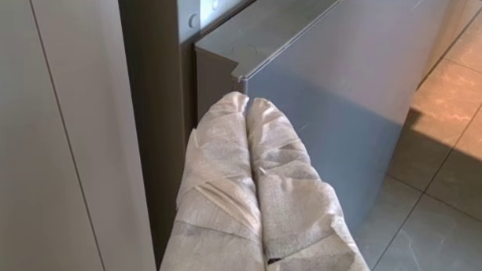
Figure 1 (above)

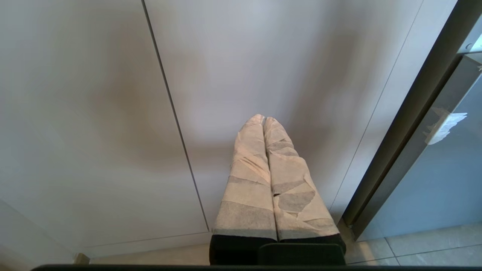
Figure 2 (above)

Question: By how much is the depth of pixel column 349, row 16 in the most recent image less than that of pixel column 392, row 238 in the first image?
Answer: 82.8 cm

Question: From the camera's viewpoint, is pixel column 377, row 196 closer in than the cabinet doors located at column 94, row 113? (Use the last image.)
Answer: no

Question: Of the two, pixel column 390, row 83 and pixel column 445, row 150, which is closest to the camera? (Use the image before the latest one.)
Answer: pixel column 390, row 83

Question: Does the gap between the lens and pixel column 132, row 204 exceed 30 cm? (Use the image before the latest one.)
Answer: yes

